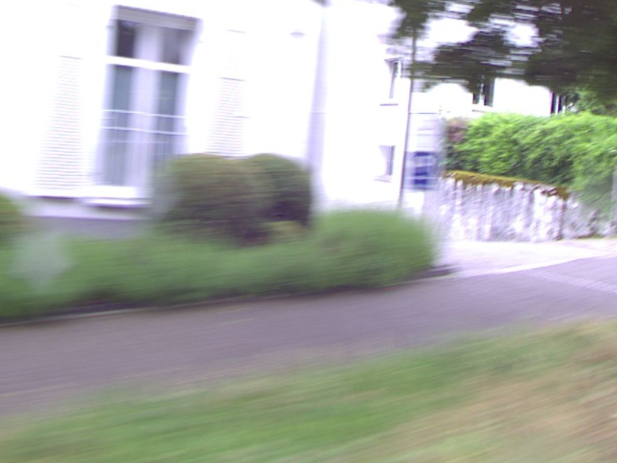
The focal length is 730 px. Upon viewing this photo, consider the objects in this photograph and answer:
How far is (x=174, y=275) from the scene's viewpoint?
6109 millimetres

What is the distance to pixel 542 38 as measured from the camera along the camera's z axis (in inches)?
241

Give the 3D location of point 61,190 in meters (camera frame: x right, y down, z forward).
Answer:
(-2.86, -0.45, 8.29)

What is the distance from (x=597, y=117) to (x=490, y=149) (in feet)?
10.3

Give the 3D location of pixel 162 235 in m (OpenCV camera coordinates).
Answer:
(-1.31, 0.03, 6.50)

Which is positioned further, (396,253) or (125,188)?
(125,188)

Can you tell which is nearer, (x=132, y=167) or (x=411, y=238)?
(x=411, y=238)

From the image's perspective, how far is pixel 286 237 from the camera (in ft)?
24.3

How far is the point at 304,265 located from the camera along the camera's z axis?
22.8 ft

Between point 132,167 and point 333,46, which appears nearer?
point 132,167

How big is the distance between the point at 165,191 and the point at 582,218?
1132 cm

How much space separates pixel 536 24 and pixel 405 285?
2692mm

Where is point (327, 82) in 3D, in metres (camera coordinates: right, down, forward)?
(0.24, -1.93, 9.76)

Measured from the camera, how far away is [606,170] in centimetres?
1543

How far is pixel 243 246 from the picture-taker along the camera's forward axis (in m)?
6.98

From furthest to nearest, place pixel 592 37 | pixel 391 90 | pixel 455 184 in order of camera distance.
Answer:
pixel 391 90 > pixel 455 184 > pixel 592 37

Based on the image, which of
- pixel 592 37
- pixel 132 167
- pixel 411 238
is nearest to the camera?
pixel 592 37

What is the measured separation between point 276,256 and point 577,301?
293cm

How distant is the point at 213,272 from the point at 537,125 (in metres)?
12.8

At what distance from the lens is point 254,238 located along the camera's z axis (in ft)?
24.3

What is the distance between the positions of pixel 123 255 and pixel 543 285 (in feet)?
14.1

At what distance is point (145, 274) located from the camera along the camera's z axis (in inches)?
239

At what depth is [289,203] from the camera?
799cm
